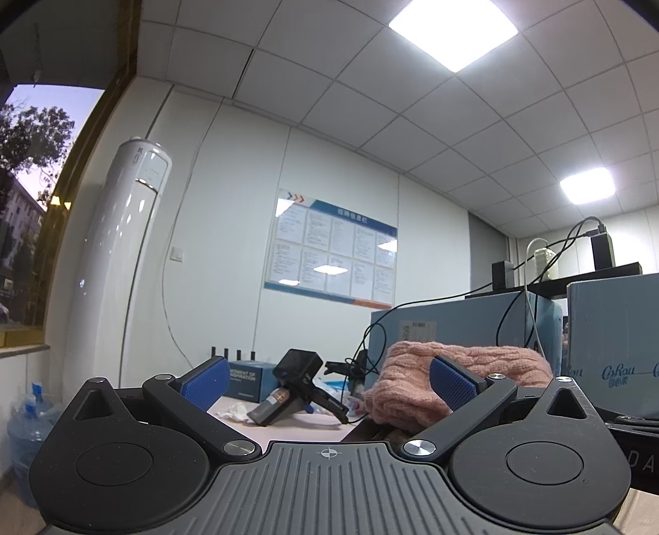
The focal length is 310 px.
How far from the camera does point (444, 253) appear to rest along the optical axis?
3.10 m

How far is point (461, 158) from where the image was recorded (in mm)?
2536

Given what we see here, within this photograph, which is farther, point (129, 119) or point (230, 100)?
point (230, 100)

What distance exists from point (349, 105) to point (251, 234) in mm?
1262

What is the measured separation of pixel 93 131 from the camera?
4.872 feet

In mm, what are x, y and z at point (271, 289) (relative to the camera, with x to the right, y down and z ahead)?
(-436, 62, 2179)

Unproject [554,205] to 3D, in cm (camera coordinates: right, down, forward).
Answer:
(258.2, -88.0, 283.8)

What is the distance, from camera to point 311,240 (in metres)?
2.39

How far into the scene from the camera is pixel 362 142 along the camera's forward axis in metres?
2.57

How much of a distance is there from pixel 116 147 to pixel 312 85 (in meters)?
1.53

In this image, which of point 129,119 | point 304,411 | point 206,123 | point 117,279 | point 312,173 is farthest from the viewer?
point 312,173

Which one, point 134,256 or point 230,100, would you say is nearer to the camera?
point 134,256

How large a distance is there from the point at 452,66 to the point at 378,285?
6.033 ft

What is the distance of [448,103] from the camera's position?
1.91 meters

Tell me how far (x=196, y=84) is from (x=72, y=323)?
1980 mm

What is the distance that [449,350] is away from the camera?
13.54 inches

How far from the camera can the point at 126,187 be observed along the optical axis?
1290 millimetres

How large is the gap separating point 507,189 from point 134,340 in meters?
3.62

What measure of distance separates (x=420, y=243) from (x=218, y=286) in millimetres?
1936

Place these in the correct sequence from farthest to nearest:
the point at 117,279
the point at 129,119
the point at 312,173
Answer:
the point at 312,173
the point at 129,119
the point at 117,279

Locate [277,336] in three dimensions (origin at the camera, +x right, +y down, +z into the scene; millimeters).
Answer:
(-393, 397, 2146)

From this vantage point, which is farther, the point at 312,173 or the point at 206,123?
the point at 312,173

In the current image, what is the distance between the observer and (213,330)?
193.7 centimetres
